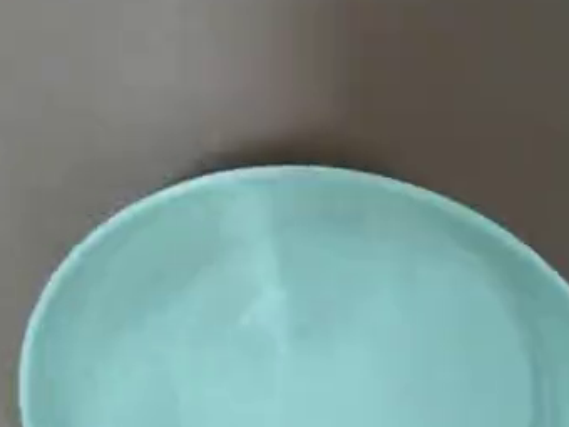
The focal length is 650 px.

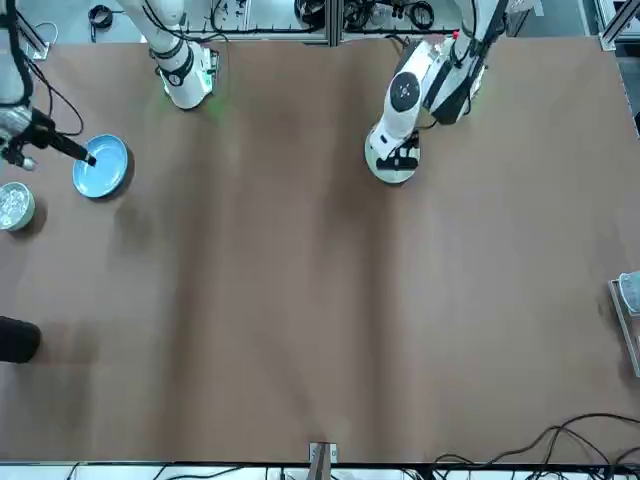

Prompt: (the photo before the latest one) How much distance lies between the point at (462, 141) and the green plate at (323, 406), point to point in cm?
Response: 10.0 centimeters

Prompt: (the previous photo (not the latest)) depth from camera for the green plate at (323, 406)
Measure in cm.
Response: 21.9 centimeters

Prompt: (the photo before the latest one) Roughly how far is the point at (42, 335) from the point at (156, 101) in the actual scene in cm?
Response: 7.8 centimeters

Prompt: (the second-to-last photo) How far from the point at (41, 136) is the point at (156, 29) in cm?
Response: 5.2 centimeters

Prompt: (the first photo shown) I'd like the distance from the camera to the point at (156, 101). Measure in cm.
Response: 20.2 centimeters

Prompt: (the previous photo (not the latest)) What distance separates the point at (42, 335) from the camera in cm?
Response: 19.6 centimeters

